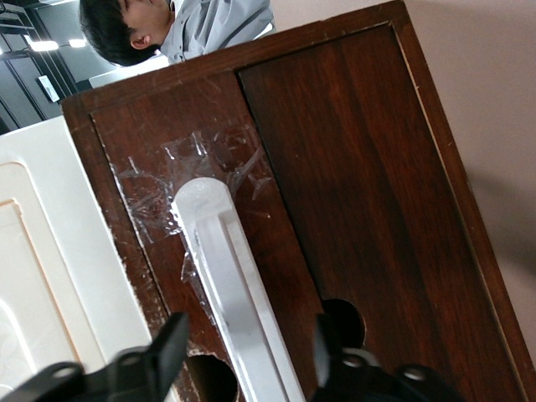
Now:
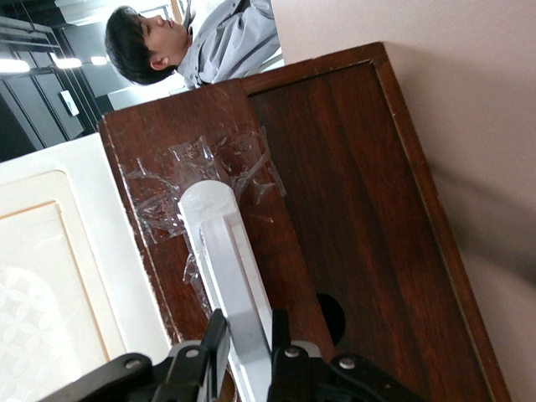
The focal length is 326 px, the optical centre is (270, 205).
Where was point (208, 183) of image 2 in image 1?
[203, 181]
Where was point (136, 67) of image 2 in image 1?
[116, 46]
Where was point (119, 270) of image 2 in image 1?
[97, 283]
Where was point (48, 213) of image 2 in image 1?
[5, 215]
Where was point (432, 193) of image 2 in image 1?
[461, 178]
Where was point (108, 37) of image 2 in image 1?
[82, 13]
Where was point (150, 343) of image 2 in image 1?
hidden
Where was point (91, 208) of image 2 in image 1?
[59, 209]
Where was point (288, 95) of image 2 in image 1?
[294, 65]
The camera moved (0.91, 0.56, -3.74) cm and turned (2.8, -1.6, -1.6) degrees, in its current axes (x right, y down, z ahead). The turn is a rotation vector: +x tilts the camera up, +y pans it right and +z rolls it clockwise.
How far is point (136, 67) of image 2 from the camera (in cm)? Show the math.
In image 1: (116, 46)
Lens distortion: small
With the camera's turn undone = (116, 46) rotated by (-2.8, 1.6, 1.6) degrees = (134, 63)
Parallax in y = 63 - 67 = -4 px, too small to triangulate
Depth by eye: about 97.3 cm
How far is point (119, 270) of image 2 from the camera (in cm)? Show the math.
In image 1: (97, 283)
Lens distortion: small
With the camera's turn undone = (97, 283) rotated by (-2.8, 1.6, 1.6) degrees = (104, 294)
Parallax in y = 294 - 270 = 24 px
Pixels from centre = 294 - 205 = 89 px
Depth = (focal length * move down - pixels from centre * move ahead) / parallax = (326 * 0.56 - 89 * (-3.74)) / 24 = (182.56 - (-332.86)) / 24 = 515.42 / 24 = 21.5 cm
